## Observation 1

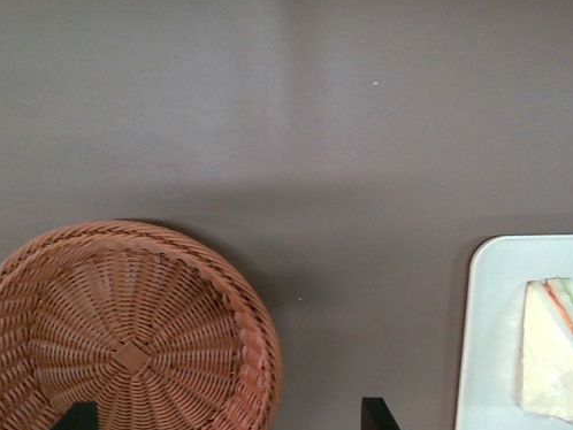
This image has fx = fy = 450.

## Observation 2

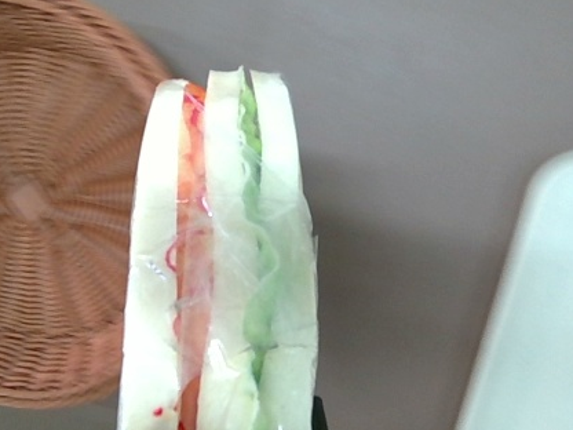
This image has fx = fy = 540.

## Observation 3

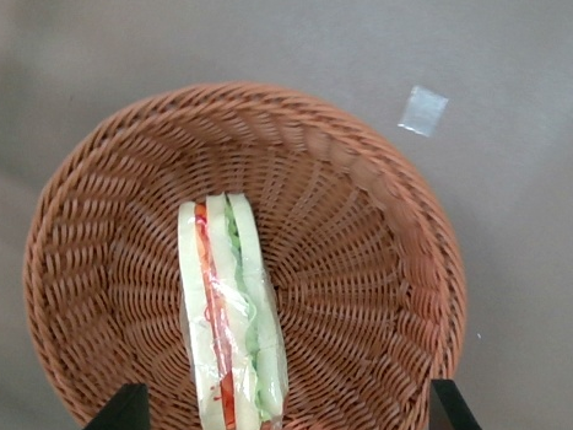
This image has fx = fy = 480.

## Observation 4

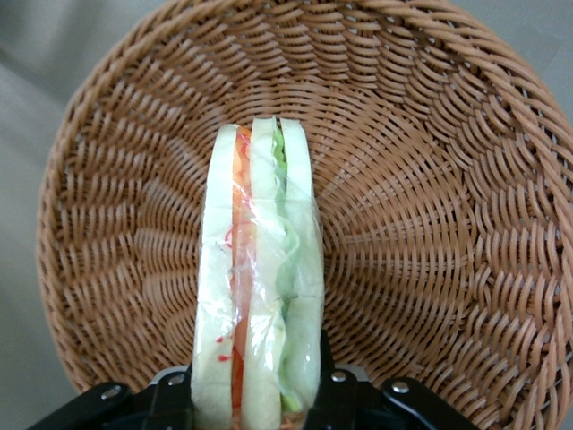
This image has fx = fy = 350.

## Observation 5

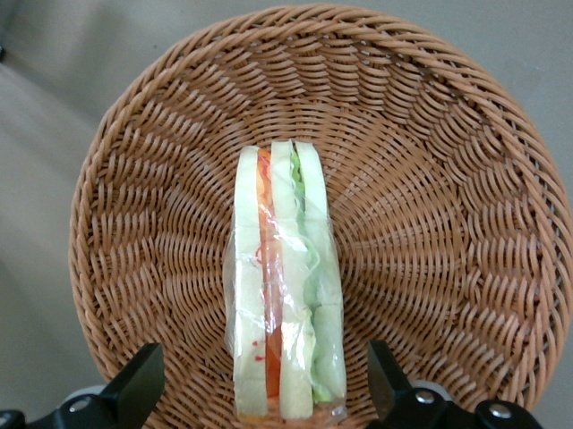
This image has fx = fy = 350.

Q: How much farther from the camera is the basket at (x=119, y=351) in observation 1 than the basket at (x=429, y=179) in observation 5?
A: 0.220 m
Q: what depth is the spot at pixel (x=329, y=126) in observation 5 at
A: roughly 0.231 m
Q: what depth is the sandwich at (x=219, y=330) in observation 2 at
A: roughly 0.130 m
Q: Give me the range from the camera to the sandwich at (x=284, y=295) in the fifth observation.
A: roughly 0.154 m
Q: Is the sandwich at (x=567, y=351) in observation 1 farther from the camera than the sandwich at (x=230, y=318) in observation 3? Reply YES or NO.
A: YES
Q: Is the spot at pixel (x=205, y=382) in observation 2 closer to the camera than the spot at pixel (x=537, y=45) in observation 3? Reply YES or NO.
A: YES
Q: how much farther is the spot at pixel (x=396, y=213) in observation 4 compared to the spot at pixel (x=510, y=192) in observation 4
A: roughly 0.038 m
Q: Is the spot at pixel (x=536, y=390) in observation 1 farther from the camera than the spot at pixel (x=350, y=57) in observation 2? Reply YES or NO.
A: YES
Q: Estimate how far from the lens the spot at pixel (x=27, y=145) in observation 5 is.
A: roughly 0.289 m
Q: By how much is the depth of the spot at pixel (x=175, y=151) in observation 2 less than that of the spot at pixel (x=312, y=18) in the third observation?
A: 0.163 m
